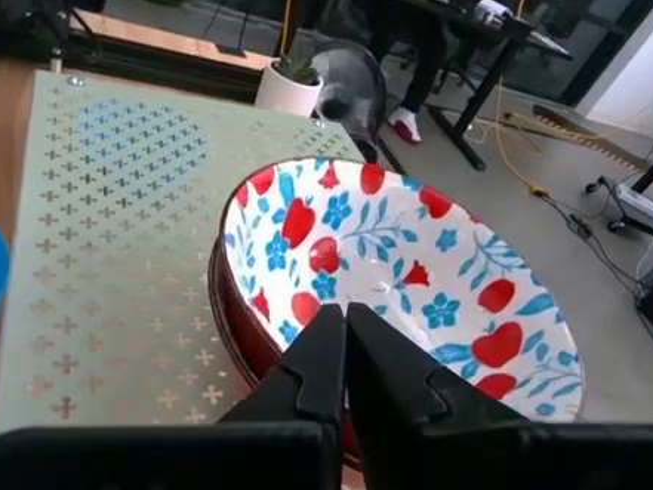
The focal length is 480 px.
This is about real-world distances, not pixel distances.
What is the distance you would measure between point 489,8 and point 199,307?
289.9 cm

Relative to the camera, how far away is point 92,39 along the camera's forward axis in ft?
1.95

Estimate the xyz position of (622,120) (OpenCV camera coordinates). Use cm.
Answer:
(288.6, -121.6, 482.5)

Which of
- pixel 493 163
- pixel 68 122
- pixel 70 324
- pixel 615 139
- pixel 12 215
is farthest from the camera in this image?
pixel 615 139

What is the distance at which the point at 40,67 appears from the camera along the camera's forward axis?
1.738ft

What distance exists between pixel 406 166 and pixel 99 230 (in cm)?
280.4

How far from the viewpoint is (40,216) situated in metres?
0.20

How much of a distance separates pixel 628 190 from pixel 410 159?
1860 millimetres

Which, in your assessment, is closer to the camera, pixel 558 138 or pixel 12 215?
pixel 12 215

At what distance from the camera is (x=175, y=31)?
296.0 centimetres

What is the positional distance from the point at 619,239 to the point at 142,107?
363.6cm

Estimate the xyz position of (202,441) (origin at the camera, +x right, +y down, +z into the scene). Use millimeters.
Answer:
(-9, 14, 35)

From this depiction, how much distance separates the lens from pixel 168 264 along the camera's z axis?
21.0cm

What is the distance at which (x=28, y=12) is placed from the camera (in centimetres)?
36.7

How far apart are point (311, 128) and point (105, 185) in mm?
175

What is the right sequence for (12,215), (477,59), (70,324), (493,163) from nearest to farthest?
(70,324)
(12,215)
(493,163)
(477,59)

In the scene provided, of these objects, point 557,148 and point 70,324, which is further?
point 557,148

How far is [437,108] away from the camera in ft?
12.15

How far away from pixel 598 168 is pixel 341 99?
10.246 feet

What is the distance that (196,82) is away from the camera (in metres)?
0.63

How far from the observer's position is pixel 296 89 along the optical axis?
58.8 cm

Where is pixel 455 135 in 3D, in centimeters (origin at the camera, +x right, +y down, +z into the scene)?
(90.6, -77.5, 345.8)

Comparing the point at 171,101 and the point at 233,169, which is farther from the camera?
the point at 171,101
